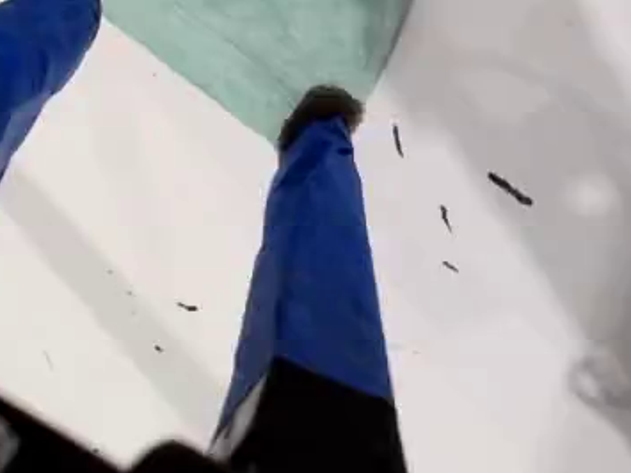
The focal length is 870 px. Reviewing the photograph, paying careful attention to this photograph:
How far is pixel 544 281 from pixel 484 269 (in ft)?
0.063

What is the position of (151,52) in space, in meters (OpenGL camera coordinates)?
(-0.064, 0.072, -0.333)

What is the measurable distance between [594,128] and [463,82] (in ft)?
0.135

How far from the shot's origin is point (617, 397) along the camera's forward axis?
276mm

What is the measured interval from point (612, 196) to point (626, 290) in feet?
0.094

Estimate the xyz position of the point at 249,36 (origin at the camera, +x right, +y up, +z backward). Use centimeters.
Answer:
(-2.3, 7.1, -30.4)

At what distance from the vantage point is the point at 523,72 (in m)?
0.257

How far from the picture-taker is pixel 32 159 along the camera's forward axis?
0.393m

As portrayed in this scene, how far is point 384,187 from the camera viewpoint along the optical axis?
29.4 centimetres

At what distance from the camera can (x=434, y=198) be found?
28.6 centimetres

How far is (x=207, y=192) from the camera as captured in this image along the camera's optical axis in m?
0.342

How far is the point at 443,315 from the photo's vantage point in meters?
0.298

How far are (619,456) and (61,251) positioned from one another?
249mm

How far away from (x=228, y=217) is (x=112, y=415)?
0.131 meters

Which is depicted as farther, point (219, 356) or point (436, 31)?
point (219, 356)

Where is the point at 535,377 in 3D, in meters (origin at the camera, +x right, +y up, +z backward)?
(0.070, -0.045, -0.288)

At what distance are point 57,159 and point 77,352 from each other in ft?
0.309

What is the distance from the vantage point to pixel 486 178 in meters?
0.274

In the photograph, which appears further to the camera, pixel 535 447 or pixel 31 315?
pixel 31 315

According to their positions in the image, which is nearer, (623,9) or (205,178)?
(623,9)

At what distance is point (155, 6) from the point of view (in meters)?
0.322
